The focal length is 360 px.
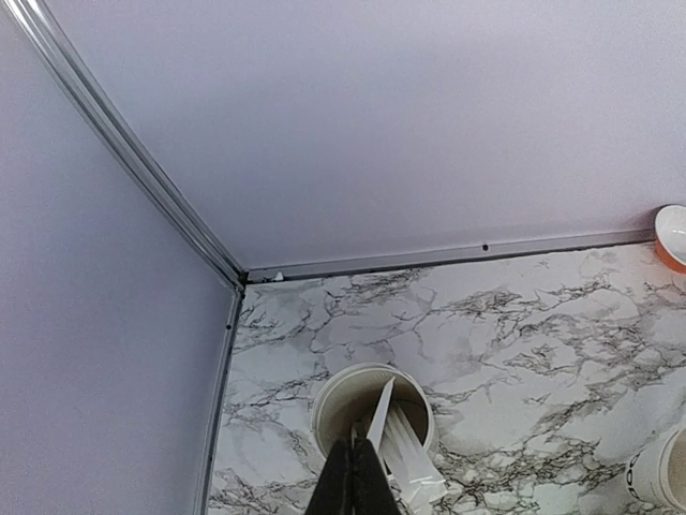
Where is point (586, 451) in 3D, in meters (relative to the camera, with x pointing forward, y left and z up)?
(0.325, -0.280, -0.220)

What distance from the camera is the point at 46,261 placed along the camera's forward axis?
300 mm

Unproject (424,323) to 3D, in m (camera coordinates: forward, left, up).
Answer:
(0.484, -0.103, -0.080)

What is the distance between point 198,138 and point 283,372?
33.9 centimetres

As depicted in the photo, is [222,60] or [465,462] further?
[465,462]

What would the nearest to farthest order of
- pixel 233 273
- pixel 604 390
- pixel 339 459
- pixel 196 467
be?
pixel 339 459, pixel 604 390, pixel 196 467, pixel 233 273

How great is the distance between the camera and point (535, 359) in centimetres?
41.0

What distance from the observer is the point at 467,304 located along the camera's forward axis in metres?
0.483

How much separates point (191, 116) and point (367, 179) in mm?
236

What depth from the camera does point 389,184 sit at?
1.505ft

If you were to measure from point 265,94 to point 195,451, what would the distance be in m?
0.511

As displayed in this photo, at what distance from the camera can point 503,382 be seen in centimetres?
40.8

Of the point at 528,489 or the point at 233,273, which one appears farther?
the point at 233,273

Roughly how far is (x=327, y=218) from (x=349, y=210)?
0.120ft

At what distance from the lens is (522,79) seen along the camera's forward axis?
31.6 centimetres

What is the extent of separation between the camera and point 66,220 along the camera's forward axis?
32.9 centimetres

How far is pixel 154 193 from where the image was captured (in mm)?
465
